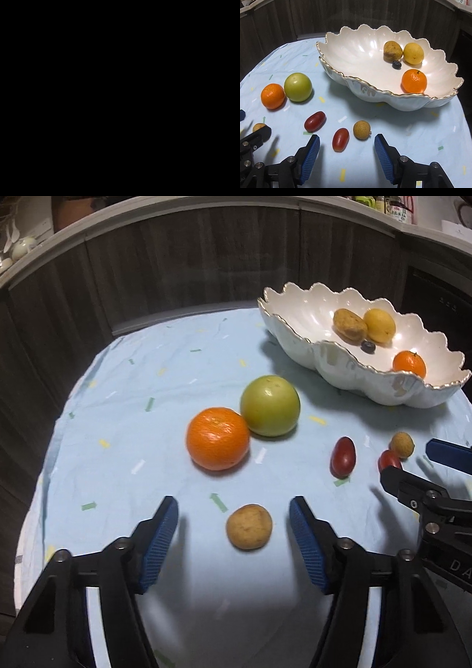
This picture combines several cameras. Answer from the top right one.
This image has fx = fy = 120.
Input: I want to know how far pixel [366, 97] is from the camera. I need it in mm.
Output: I'd estimate 135 mm.
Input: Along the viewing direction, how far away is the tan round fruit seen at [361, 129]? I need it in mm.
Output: Approximately 131 mm.
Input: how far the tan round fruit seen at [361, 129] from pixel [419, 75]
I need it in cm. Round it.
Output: Estimated: 13 cm.
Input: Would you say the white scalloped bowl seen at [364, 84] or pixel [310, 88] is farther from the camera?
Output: Pixel [310, 88].
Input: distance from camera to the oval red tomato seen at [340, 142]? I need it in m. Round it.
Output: Estimated at 0.12 m.
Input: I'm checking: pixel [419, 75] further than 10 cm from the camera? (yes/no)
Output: yes
